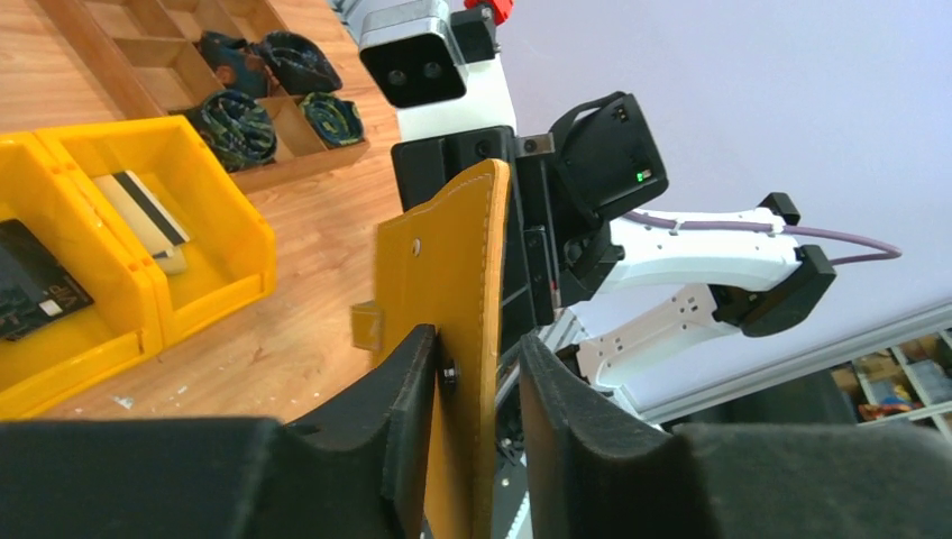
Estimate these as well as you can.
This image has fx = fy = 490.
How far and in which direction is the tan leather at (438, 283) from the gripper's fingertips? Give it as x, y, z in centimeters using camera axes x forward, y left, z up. (-0.4, 1.3, 1.6)
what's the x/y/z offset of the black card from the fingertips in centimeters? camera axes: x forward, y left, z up (21.2, 33.4, 0.5)
